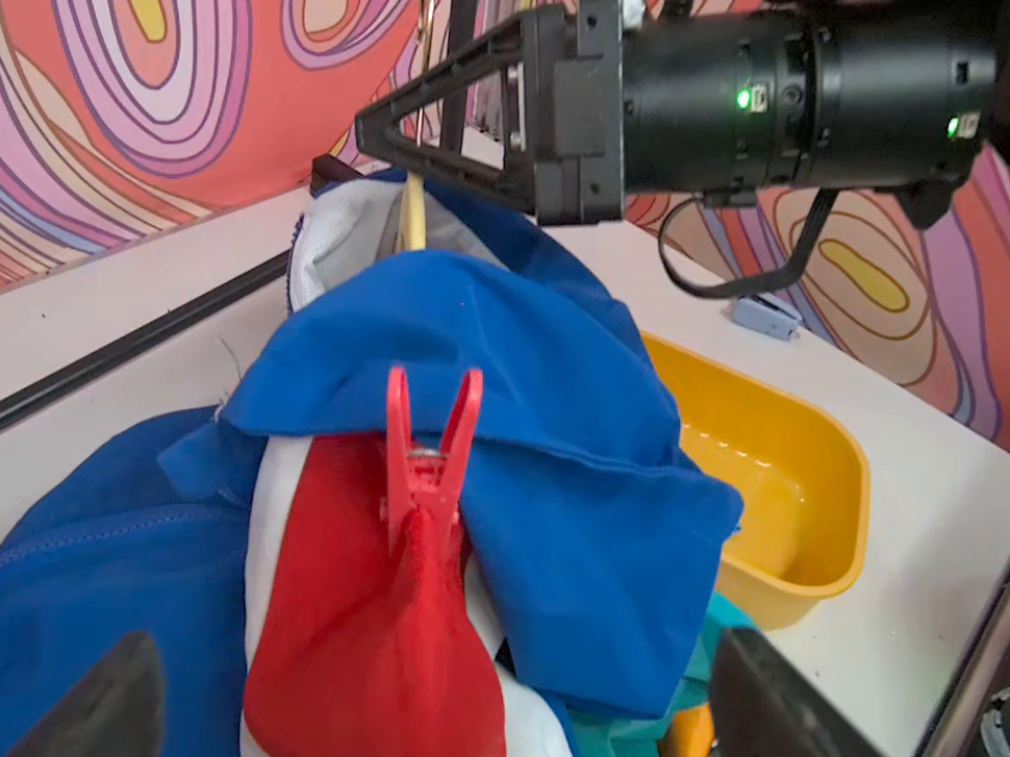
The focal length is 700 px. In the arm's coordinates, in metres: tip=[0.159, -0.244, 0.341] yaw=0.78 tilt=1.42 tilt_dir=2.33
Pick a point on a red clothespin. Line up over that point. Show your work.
Red clothespin: pixel (429, 461)
Going straight down, the gripper lands: below the picture
Gap right in the picture ≈ 0.005 m
Gap up in the picture ≈ 0.086 m
Picture right, in the arm's axes = (cos(yaw), sin(yaw)) = (cos(0.78), sin(0.78)) = (0.711, 0.703)
Picture up, in the arm's axes = (-sin(yaw), cos(yaw)) = (-0.703, 0.711)
Move = gap right × picture right + gap up × picture up = 0.005 × (0.711, 0.703) + 0.086 × (-0.703, 0.711) = (-0.057, 0.065) m
Target = tip + move = (0.159, -0.244) + (-0.057, 0.065) = (0.102, -0.179) m
Length of the move = √((-0.057)² + 0.065²) = 0.086 m
Lined up before the move (within 0.02 m)? 0.086 ≥ 0.02, so no
